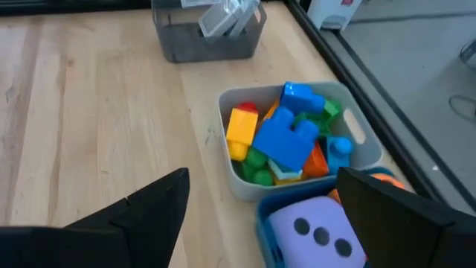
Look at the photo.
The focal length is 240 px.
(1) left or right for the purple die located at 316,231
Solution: right
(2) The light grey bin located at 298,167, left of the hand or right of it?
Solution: right
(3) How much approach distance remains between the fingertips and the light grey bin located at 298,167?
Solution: 5.7 inches
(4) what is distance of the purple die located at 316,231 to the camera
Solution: 9.3 inches
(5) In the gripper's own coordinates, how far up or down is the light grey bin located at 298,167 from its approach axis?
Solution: 2.9 inches down
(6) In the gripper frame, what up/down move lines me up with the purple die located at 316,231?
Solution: 4.5 inches down
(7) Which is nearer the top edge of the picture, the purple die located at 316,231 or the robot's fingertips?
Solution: the robot's fingertips
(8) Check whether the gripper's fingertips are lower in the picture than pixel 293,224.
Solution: no
